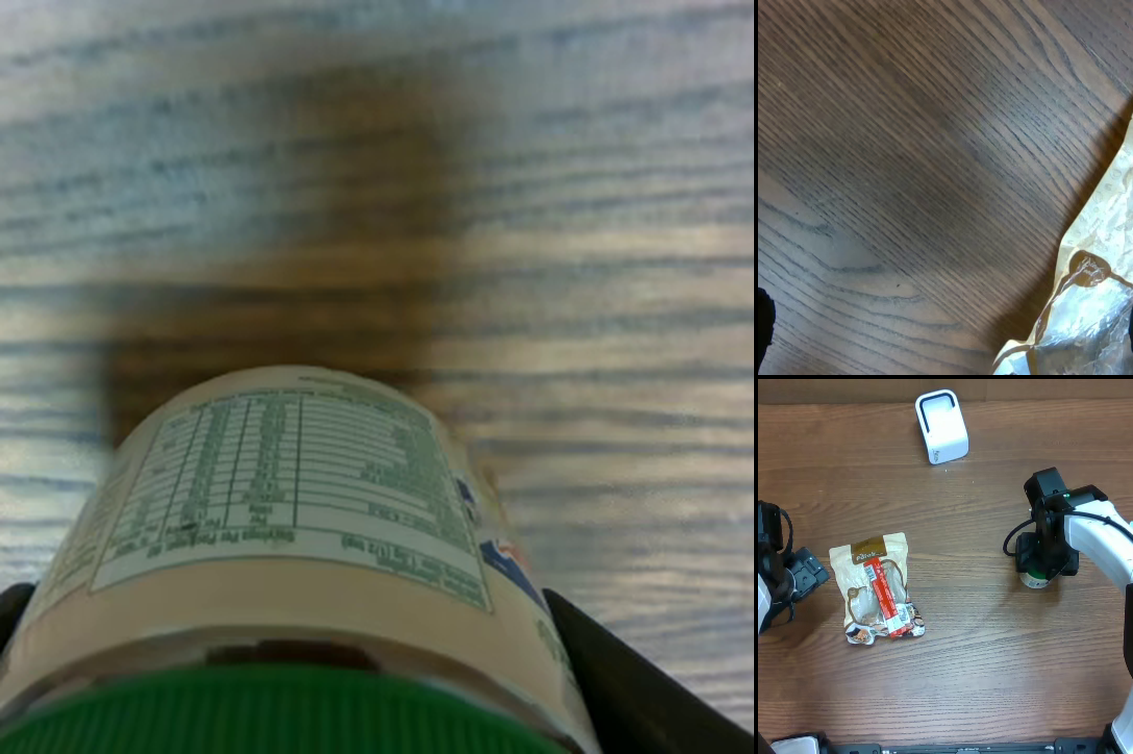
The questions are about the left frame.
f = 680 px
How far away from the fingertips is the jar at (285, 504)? Approximately 1.2 inches.
